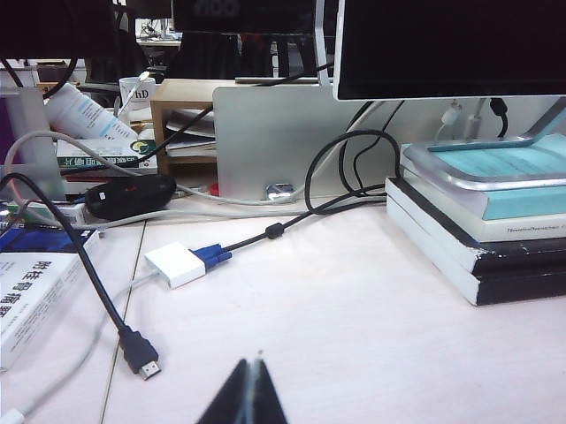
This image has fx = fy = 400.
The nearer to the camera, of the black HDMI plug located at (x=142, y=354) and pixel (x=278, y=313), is the black HDMI plug located at (x=142, y=354).
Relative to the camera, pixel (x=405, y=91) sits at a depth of 0.388 m.
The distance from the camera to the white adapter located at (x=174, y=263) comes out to 0.419 m.
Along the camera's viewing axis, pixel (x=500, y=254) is 0.371 m out.
